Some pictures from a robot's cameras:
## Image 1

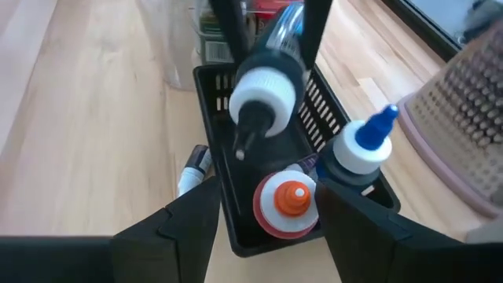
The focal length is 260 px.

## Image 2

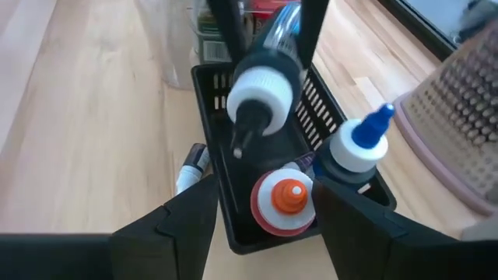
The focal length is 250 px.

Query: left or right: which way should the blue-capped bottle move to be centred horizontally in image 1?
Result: Left.
